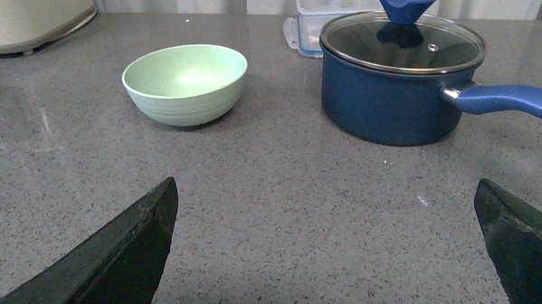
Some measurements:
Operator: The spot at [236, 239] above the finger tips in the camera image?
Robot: no
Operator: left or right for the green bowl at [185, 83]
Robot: left
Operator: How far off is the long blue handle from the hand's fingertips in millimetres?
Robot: 235 mm
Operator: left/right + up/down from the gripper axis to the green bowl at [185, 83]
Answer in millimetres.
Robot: left by 140 mm and down by 131 mm
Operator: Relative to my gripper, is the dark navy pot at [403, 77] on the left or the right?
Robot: right
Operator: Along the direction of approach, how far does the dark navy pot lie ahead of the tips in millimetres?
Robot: 210 mm
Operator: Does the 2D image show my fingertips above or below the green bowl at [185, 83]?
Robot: below
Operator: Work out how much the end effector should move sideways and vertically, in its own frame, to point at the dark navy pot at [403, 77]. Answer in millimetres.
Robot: right by 90 mm and down by 65 mm
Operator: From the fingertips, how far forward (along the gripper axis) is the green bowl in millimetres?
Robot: 329 mm
